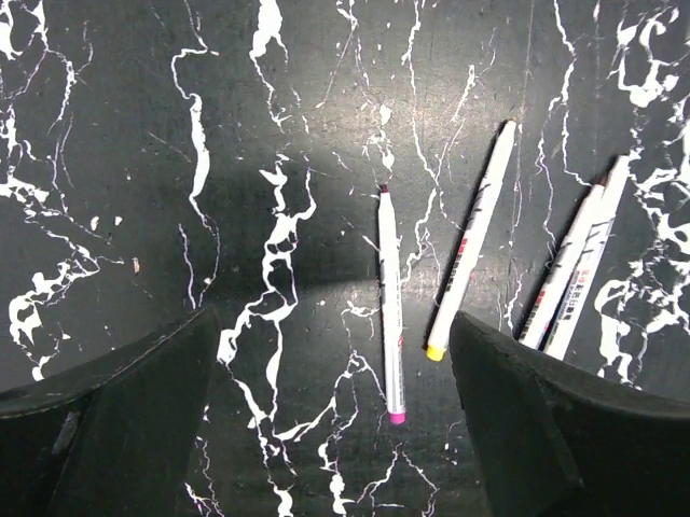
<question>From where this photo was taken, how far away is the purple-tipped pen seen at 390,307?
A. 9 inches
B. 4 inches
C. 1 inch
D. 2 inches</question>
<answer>A</answer>
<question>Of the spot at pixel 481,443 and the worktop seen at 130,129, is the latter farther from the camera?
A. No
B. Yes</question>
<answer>B</answer>
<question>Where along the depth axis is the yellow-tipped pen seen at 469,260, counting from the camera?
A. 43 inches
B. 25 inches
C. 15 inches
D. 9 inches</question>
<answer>D</answer>
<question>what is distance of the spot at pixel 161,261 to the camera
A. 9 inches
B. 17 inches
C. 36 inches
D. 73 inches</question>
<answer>A</answer>
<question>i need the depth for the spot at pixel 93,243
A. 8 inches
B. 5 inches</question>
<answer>A</answer>
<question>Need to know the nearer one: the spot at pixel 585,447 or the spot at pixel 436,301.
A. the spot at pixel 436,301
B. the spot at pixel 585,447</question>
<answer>B</answer>
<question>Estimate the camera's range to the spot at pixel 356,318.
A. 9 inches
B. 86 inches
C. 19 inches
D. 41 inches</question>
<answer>A</answer>
